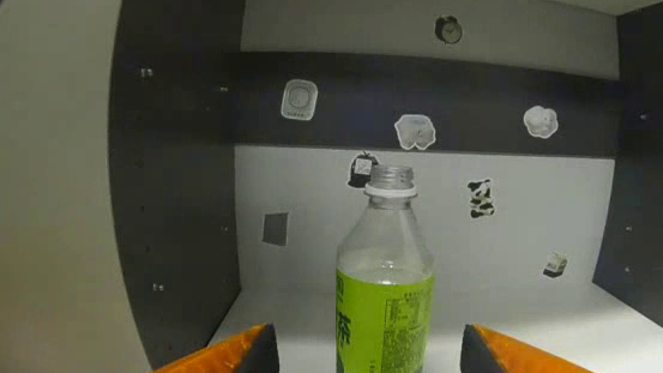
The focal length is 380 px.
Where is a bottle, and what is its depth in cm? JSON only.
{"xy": [381, 252], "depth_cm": 21.5}
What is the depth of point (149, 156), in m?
0.21
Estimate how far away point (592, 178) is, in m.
0.45
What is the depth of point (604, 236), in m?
0.46
